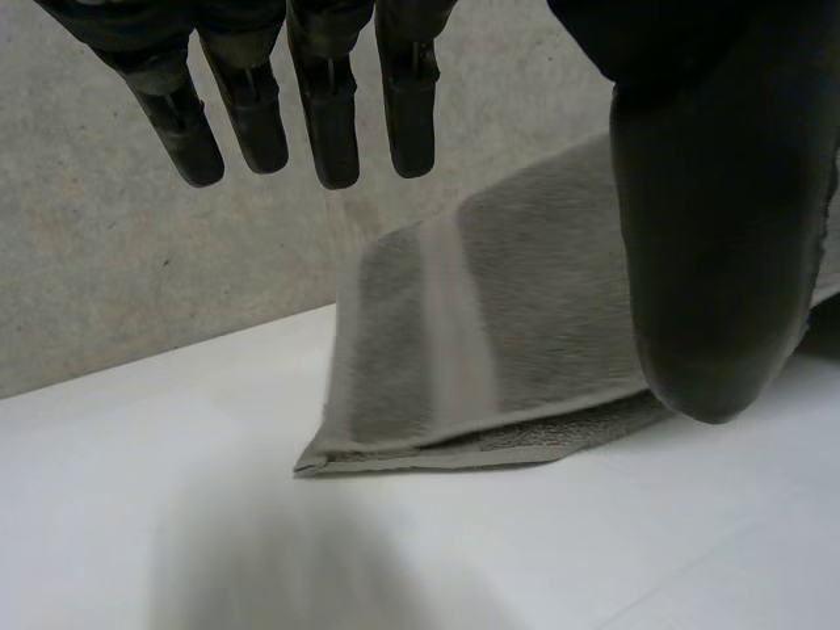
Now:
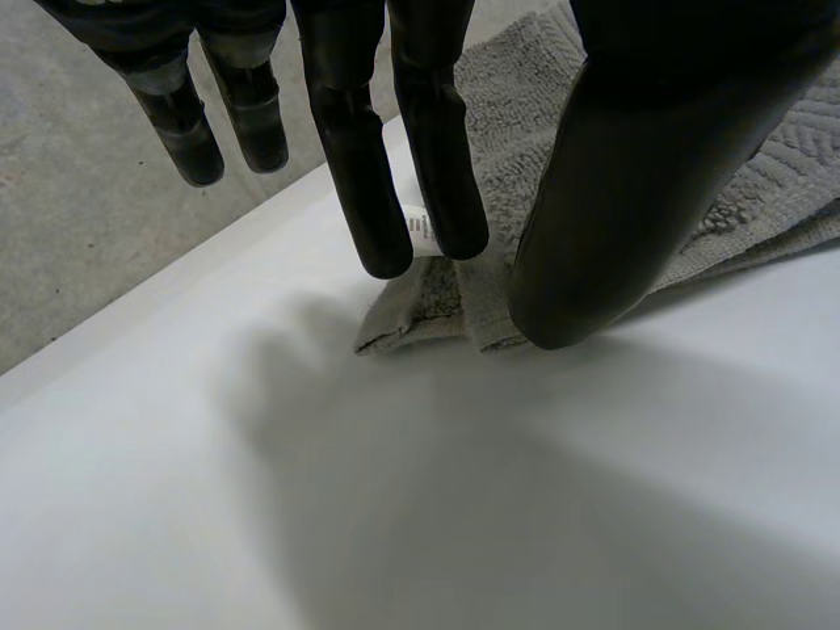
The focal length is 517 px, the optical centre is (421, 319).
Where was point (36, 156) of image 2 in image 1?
[218, 224]
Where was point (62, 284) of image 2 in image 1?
[197, 312]
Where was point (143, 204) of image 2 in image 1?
[272, 274]
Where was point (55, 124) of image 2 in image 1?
[239, 207]
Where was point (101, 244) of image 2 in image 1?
[233, 293]
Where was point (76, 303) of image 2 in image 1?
[200, 328]
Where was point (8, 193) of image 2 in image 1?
[192, 243]
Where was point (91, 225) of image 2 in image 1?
[232, 278]
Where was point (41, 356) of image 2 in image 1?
[166, 359]
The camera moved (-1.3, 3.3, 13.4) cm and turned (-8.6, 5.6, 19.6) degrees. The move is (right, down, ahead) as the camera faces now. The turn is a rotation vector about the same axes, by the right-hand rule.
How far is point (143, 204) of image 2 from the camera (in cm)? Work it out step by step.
In image 1: (272, 274)
Lens distortion: small
Corrected for the turn = (272, 274) rotated by (8.6, -5.6, -19.6) degrees = (193, 258)
Parallax in y = 258 - 204 = 54 px
Pixels from centre = 258 - 319 = -61 px
Depth = (focal length × move down - pixels from centre × move ahead) / parallax = (517 × 3.3 - (-61) × 13.4) / 54 = (1706.1 - (-817.4)) / 54 = 2523.5 / 54 = 46.7 cm
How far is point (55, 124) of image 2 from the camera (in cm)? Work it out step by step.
In image 1: (239, 207)
Lens distortion: small
Corrected for the turn = (239, 207) rotated by (8.6, -5.6, -19.6) degrees = (129, 201)
Parallax in y = 201 - 124 = 77 px
Pixels from centre = 201 - 319 = -118 px
Depth = (focal length × move down - pixels from centre × move ahead) / parallax = (517 × 3.3 - (-118) × 13.4) / 77 = (1706.1 - (-1581.2)) / 77 = 3287.3 / 77 = 42.7 cm
